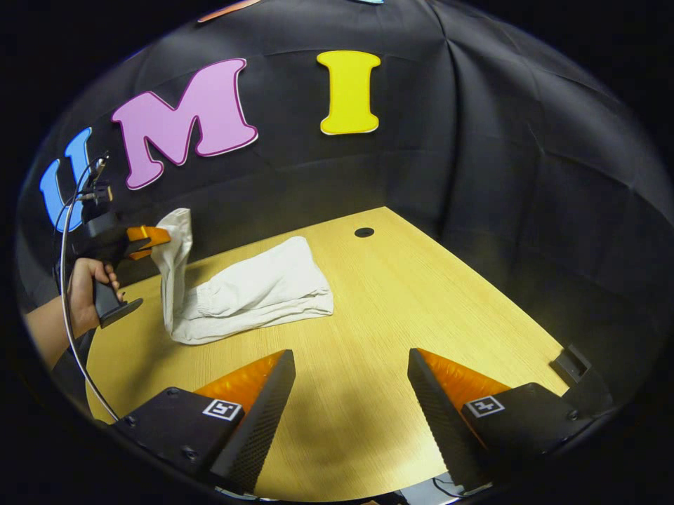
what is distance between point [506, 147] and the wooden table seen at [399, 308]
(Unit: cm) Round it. 63
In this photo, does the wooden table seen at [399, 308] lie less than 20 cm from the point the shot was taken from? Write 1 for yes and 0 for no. 0
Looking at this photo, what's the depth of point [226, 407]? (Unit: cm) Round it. 6
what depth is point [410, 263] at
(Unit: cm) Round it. 48
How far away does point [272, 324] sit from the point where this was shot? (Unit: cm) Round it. 39
